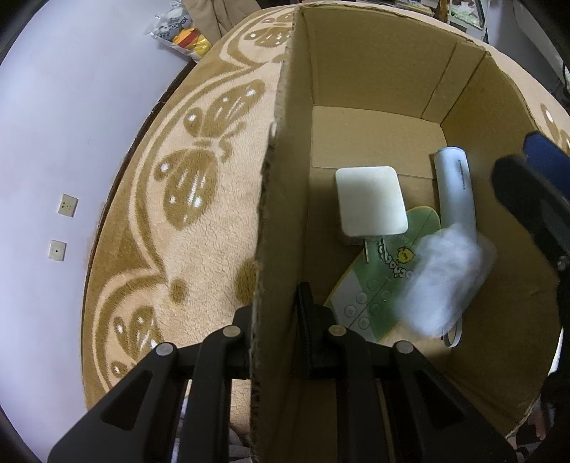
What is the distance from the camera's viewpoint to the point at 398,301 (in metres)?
0.136

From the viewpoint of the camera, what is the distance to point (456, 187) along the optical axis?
125 millimetres

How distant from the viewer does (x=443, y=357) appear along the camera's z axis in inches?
4.87

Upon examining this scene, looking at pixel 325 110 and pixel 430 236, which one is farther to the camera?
pixel 325 110

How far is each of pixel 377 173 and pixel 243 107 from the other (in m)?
0.176

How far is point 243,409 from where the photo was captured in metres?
0.151

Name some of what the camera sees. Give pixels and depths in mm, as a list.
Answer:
- flat green card (385, 281): 141 mm
- white square block (370, 201): 136 mm
- cardboard box (374, 71): 128 mm
- white tube (455, 185): 126 mm

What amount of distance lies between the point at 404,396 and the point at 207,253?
0.185m

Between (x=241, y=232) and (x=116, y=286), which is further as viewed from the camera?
(x=116, y=286)

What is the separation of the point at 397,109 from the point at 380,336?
199 millimetres

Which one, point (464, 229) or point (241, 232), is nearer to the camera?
point (464, 229)

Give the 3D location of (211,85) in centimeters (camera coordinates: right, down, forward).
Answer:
(-10.4, -21.6, 25.9)

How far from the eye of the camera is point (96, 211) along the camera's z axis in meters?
0.760

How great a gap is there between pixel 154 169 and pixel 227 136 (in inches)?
4.42

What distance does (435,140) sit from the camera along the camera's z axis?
16.0 centimetres

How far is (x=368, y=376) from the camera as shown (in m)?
0.053

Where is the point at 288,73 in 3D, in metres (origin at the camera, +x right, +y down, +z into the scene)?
(0.002, -0.064, 0.072)

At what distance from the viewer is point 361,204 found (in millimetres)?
137
